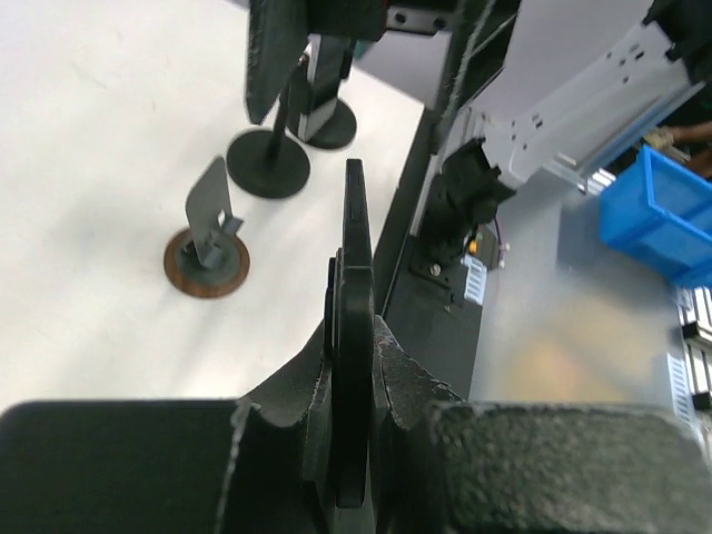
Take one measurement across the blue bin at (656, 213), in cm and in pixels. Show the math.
True size ≈ 18.0 cm
Opposite edges: (642, 262), (694, 174)
Size in pixels = √((694 - 642)² + (262 - 174)²) = 102 px
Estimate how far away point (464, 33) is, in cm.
16.4
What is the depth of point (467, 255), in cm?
64.5
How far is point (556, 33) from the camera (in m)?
0.675
